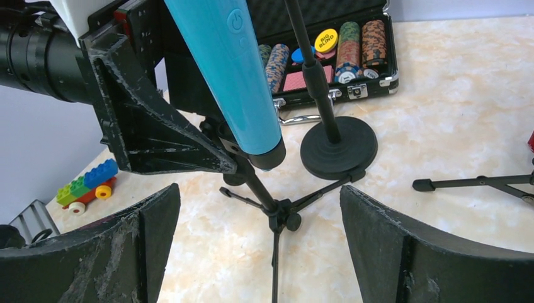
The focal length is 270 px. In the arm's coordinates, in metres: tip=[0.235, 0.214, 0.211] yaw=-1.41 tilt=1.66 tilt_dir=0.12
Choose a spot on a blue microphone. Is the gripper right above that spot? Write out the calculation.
Blue microphone: pixel (214, 22)
Spot straight below the gripper: (334, 301)
Error right in the image ≈ 0.011 m (measured parallel to the ground, though from here the point appears left of the landing spot)
Error up in the image ≈ 0.034 m
Image right, in the arm's axes = (cos(yaw), sin(yaw)) = (cos(-1.41), sin(-1.41)) = (0.160, -0.987)
Image up, in the arm's axes = (-sin(yaw), cos(yaw)) = (0.987, 0.160)
Move = error right × image right + error up × image up = 0.011 × (0.160, -0.987) + 0.034 × (0.987, 0.160) = (0.035, -0.005) m
New position = tip + move = (0.235, 0.214) + (0.035, -0.005) = (0.270, 0.209) m
Distance to move = √(0.035² + (-0.005)²) = 0.035 m
Lined up (within 0.02 m)? 0.035 ≥ 0.02, so no
